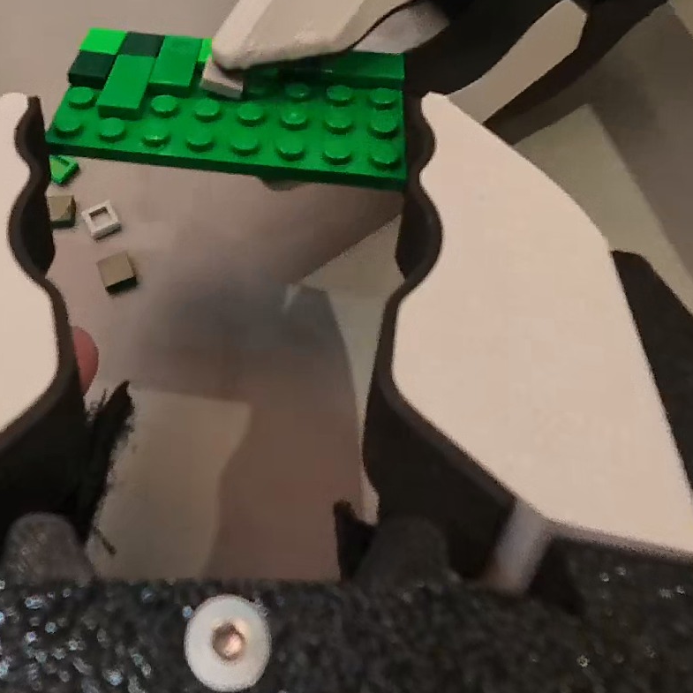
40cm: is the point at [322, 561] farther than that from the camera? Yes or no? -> no
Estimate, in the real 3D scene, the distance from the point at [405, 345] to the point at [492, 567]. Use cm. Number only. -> 2.1
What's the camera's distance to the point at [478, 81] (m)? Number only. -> 0.162
